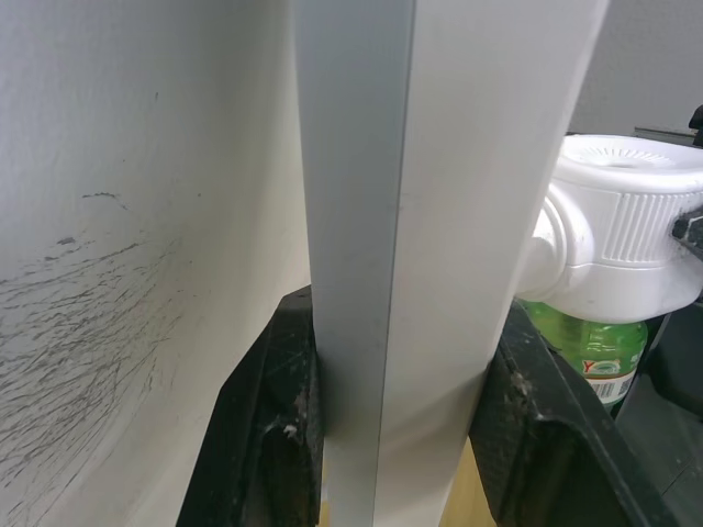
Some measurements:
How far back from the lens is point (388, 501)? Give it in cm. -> 8.6 centimeters.
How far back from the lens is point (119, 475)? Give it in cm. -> 11.2 centimeters.
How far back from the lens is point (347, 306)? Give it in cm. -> 6.0 centimeters.
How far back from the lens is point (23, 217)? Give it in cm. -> 6.0 centimeters.
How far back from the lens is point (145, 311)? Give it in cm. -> 9.9 centimeters.
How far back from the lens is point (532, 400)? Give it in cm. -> 5.7 centimeters.
